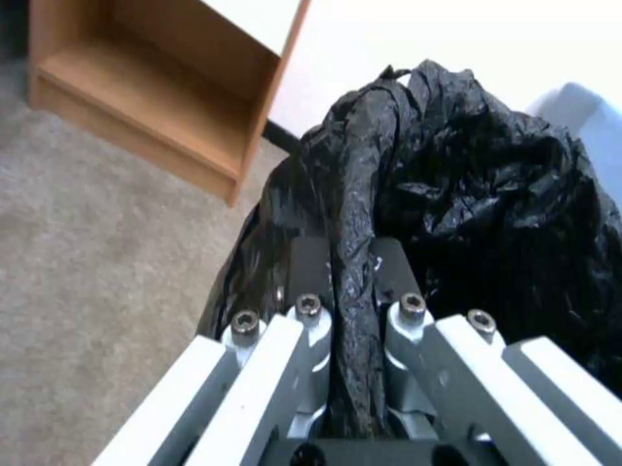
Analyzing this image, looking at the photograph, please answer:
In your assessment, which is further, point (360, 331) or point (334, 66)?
point (334, 66)

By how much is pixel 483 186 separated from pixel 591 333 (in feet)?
0.314

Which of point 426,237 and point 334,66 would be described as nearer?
point 426,237

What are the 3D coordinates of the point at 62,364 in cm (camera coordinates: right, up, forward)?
(-29.8, -12.0, 37.2)

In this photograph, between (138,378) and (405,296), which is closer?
(405,296)

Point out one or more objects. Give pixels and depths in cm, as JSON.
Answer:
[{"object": "crinkly black bag", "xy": [493, 195], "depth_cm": 20.0}, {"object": "wooden nightstand", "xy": [162, 85], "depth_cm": 71.4}]

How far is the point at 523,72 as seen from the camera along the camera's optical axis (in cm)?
95.1

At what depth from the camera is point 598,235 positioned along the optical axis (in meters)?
0.185

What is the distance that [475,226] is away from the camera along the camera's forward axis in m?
0.205

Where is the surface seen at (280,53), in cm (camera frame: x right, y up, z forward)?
(-5.5, 24.0, 56.3)

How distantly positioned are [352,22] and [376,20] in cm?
6.6

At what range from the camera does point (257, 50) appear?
2.754 ft

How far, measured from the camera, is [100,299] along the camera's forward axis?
438mm

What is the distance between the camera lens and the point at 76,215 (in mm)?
491

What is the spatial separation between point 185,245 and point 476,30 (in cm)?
88.3

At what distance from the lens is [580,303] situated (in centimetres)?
19.7

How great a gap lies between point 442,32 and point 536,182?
2.704 ft

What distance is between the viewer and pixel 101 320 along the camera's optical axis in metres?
0.424
